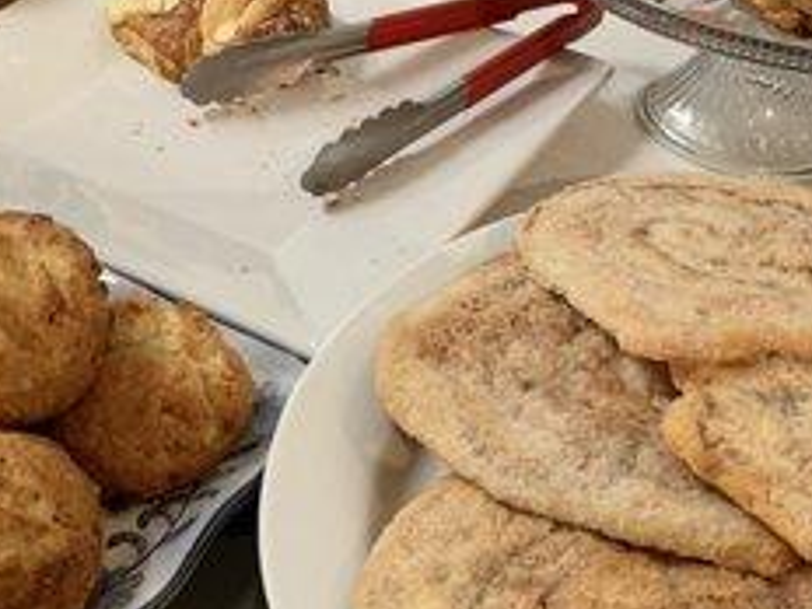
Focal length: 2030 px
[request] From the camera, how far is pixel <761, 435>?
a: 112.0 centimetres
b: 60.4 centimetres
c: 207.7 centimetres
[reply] b
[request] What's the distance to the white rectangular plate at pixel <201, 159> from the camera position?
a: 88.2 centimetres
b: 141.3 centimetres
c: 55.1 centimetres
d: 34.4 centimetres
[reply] a
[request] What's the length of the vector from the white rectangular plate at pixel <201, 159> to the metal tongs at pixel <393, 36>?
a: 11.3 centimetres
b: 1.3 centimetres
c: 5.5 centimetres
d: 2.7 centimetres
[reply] a
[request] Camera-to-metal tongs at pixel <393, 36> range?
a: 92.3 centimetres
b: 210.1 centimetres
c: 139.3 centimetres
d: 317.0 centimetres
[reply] a
